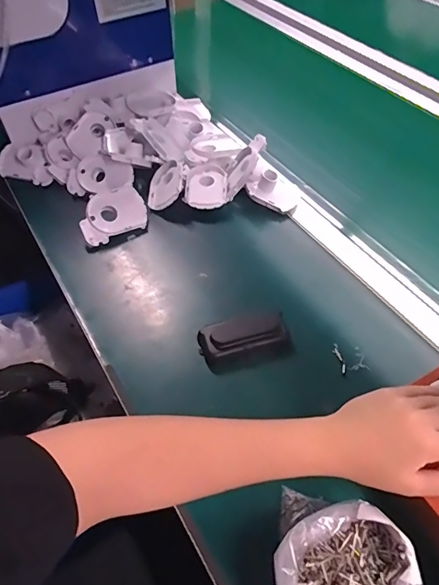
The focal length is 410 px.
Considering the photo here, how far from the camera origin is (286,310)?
520 mm

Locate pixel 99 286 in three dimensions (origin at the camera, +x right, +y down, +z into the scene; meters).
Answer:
(-0.161, -0.008, 0.555)

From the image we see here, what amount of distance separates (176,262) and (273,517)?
1.103 feet

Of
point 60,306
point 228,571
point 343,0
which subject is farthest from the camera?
point 343,0

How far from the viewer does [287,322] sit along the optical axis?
50.4cm

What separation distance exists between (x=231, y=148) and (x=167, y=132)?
0.358ft

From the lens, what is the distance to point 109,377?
488 millimetres

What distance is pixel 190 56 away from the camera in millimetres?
1390

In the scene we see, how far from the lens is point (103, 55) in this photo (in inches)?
33.72

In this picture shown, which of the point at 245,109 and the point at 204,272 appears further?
the point at 245,109

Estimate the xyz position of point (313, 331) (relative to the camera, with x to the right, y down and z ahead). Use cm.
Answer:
(11.5, 4.8, 50.3)

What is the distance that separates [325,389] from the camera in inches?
18.50

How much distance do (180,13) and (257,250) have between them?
107.0cm

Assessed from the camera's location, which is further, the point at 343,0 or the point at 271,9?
the point at 343,0

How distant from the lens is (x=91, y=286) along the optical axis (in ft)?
1.825

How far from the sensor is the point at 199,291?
21.30 inches

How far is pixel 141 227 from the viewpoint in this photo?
61.6 centimetres

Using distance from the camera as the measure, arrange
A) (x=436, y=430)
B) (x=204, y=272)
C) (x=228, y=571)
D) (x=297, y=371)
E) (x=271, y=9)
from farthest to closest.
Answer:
1. (x=271, y=9)
2. (x=204, y=272)
3. (x=297, y=371)
4. (x=228, y=571)
5. (x=436, y=430)

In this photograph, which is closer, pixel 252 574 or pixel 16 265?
pixel 252 574

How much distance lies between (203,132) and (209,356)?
398mm

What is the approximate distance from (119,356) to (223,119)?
130.8 cm

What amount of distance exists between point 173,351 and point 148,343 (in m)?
0.033

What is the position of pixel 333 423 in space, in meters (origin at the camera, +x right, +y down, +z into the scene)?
(0.099, 0.114, 0.361)
